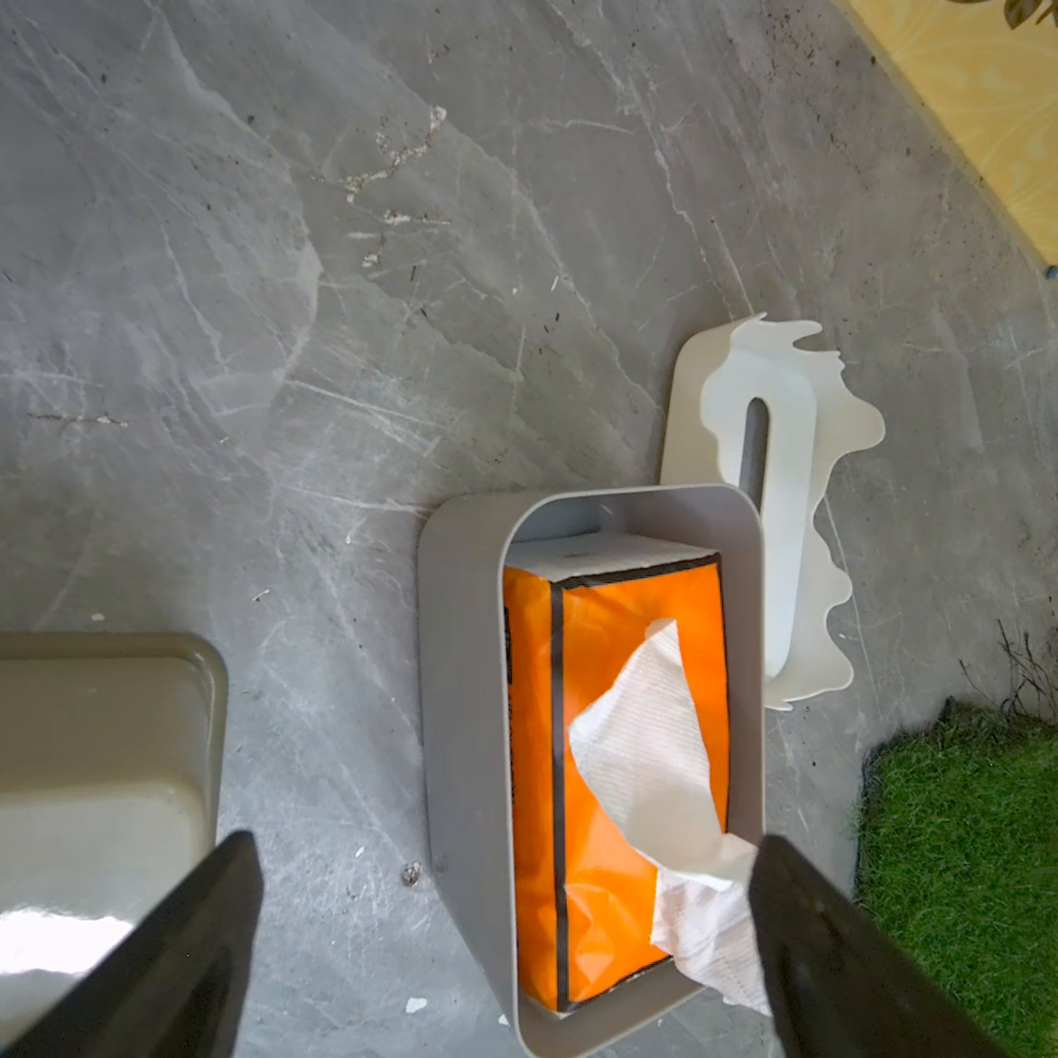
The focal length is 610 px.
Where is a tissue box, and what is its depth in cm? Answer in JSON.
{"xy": [591, 589], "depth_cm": 21.3}
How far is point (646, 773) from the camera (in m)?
0.189
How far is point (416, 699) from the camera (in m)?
0.273
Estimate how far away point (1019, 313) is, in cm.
50.1
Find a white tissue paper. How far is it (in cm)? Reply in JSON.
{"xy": [639, 750], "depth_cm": 18.9}
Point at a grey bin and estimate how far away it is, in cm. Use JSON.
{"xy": [705, 516], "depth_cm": 25.6}
